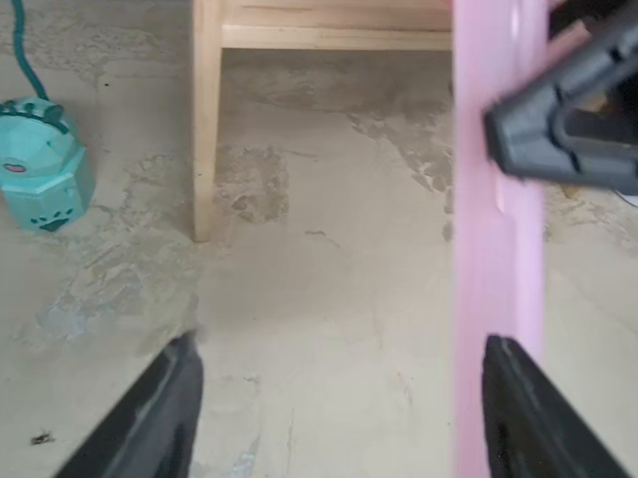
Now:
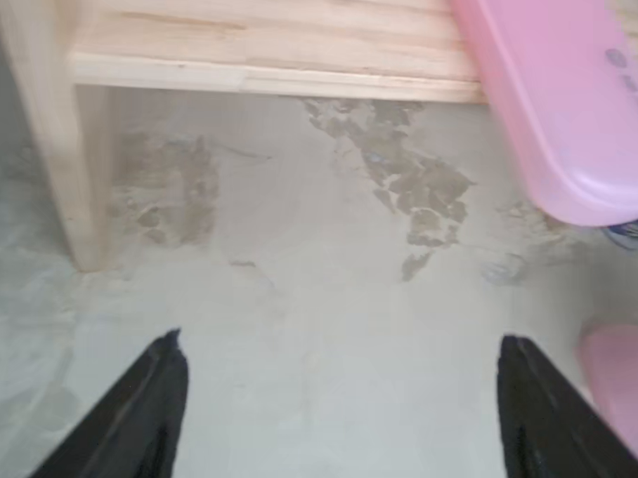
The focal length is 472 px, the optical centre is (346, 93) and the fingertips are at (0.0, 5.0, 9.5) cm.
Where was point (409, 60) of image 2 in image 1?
[417, 21]
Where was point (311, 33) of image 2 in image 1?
[353, 10]
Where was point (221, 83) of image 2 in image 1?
[304, 40]
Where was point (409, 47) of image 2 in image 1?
[416, 15]
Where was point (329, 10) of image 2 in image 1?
out of view
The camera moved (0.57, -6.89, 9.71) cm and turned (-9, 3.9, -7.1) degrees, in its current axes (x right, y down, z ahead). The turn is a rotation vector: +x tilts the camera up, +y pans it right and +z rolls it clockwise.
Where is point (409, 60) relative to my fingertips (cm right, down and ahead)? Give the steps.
Same point in image 1: (417, 21)
Lens distortion: small
With the camera's turn undone = (417, 21) rotated by (9, -3.9, 7.1) degrees = (400, -48)
Parallax in y = -48 - 60 = -108 px
Pixels from centre = -48 - 93 = -141 px
Depth = (focal length * move down - pixels from centre * move ahead) / parallax = (472 * (-6.89) - (-141) * 9.71) / (-108) = (-3252.08 - (-1369.11)) / (-108) = -1882.97 / (-108) = 17.4 cm
Right of the camera = (x - centre x) * depth / focal length = (409 - 346) * 17.4 / 472 = 2.3 cm
Down from the camera = (y - centre y) * depth / focal length = (60 - 93) * 17.4 / 472 = -1.2 cm
Offset = (right, down, depth) - fingertips = (2.3, -1.2, 17.4) - (0.0, 5.0, 9.5) = (2.3, -6.2, 7.9) cm
Between the fingers? no
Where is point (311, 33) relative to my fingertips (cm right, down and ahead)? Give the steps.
Same point in image 1: (353, 10)
Lens distortion: small
With the camera's turn undone = (353, 10) rotated by (9, -3.9, 7.1) degrees = (336, -70)
Parallax in y = -70 - 33 = -103 px
Pixels from centre = -70 - 93 = -163 px
Depth = (focal length * move down - pixels from centre * move ahead) / parallax = (472 * (-6.89) - (-163) * 9.71) / (-103) = (-3252.08 - (-1582.73)) / (-103) = -1669.35 / (-103) = 16.2 cm
Right of the camera ~ -1.2 cm
Down from the camera ~ -1.9 cm
Offset = (right, down, depth) - fingertips = (-1.2, -1.9, 16.2) - (0.0, 5.0, 9.5) = (-1.2, -6.9, 6.7) cm
Between the fingers? no
